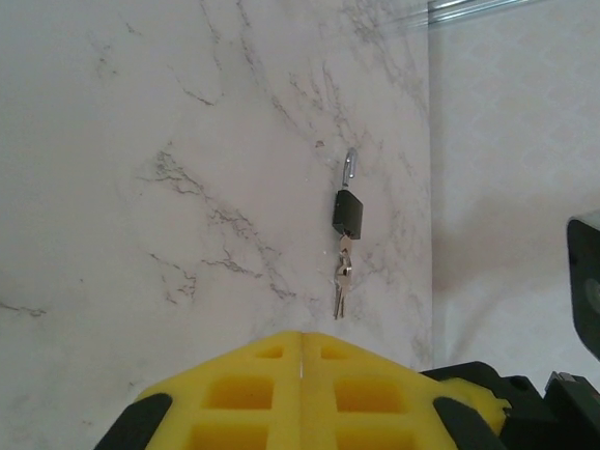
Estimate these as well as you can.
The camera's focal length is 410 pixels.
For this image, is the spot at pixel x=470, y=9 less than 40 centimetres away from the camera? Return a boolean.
false

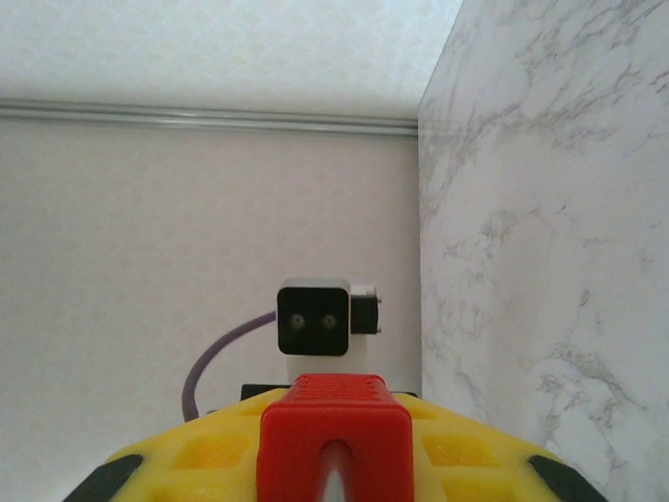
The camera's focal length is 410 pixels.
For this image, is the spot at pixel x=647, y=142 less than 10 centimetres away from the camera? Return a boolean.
false

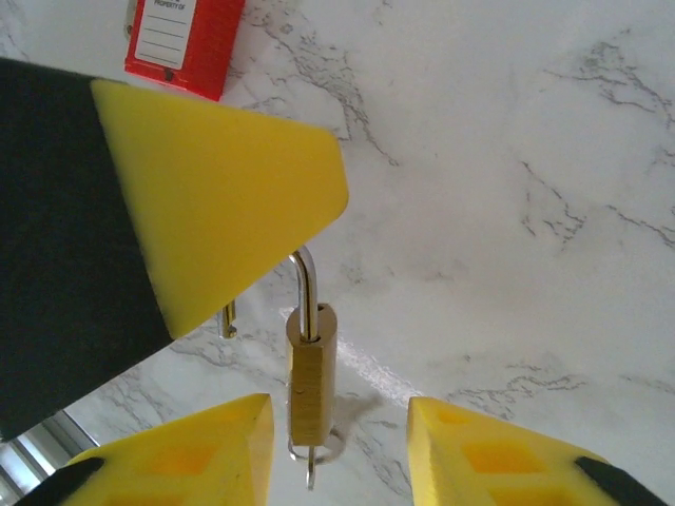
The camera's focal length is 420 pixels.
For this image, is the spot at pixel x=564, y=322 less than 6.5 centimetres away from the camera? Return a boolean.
false

